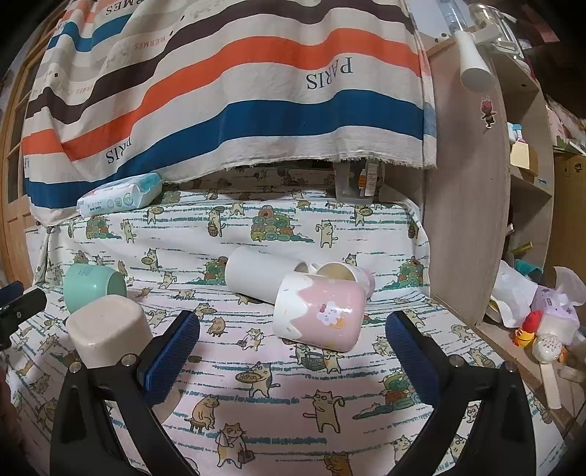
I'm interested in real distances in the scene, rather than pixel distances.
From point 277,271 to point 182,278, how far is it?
0.733ft

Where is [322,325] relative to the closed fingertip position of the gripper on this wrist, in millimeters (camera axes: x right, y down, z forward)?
(29, 43, 89)

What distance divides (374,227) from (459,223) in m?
0.17

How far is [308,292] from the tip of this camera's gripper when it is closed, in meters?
0.11

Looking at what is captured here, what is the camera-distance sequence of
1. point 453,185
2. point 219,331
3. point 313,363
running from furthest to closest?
point 453,185 > point 219,331 > point 313,363

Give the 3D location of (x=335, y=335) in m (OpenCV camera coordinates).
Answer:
(0.044, 0.090, 0.215)

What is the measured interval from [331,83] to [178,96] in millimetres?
299

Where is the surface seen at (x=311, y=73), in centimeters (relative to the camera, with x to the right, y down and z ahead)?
(3.7, -33.8, 34.1)

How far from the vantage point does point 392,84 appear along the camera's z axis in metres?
0.28

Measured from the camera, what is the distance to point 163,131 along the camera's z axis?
0.37m

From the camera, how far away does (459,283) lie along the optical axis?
12.03 inches

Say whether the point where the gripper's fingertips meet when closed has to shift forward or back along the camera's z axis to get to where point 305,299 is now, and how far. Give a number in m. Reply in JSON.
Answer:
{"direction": "forward", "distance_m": 0.100}

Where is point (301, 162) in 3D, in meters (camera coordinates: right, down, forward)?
(0.021, -0.212, 0.533)

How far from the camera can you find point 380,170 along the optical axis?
0.40m

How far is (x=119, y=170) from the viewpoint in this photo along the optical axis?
423 mm

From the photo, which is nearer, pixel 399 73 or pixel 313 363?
pixel 313 363

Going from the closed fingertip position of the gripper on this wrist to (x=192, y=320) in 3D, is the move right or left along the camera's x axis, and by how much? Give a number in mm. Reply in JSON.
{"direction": "left", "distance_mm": 52}

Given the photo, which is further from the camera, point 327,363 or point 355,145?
point 355,145

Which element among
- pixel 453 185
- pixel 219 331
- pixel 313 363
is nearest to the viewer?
pixel 313 363

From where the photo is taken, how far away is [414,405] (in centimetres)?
15.4

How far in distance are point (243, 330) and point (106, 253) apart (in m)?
0.37

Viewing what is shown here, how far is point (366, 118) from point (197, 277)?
1.378 feet

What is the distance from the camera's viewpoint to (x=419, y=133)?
321 mm

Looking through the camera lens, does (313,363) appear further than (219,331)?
No

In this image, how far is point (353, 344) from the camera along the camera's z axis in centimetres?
22.1

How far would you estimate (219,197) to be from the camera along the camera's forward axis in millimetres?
457

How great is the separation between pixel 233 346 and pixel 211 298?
0.439ft
